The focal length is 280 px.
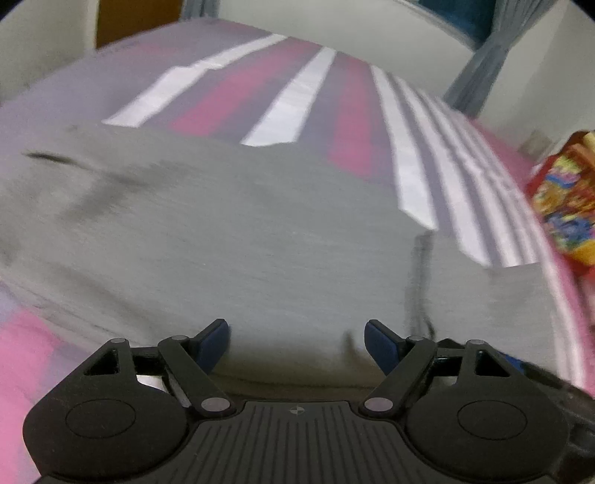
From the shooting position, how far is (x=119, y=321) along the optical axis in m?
0.143

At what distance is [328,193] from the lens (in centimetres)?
27.3

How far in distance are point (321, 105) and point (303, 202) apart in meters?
0.292

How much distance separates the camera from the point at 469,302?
250 millimetres

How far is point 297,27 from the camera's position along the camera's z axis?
1338mm

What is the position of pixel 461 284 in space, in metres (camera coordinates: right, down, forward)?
(0.175, 0.026, 0.260)

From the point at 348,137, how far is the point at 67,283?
399 mm

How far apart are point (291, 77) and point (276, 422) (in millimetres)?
608

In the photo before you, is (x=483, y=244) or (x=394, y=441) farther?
(x=483, y=244)

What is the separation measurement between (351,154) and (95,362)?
0.369 meters

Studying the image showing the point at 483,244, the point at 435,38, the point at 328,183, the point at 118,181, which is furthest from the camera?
the point at 435,38

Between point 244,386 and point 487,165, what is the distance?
803mm

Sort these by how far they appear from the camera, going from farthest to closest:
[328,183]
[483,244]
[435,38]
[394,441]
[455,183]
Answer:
[435,38] → [455,183] → [483,244] → [328,183] → [394,441]

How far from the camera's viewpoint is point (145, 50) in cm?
42.1

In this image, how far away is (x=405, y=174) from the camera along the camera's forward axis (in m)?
0.385

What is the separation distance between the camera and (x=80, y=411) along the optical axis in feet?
0.150

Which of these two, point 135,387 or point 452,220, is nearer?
point 135,387

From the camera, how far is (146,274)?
166 millimetres

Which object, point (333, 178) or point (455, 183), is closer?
point (333, 178)

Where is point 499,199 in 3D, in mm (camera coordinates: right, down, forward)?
(448, -132, 491)

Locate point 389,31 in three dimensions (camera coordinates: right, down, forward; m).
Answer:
(0.585, -1.454, 1.266)

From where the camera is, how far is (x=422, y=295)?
233 mm

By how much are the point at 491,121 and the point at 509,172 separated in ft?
4.299
